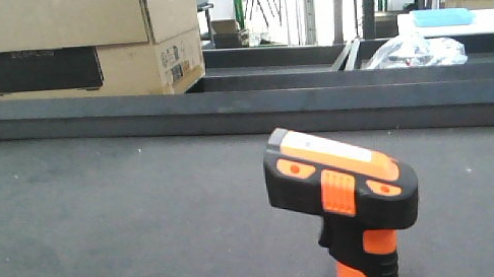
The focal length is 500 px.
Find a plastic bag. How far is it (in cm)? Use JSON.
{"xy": [405, 51], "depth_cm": 158.8}
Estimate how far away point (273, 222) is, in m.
0.626
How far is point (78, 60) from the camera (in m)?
0.939
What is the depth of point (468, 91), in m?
0.845
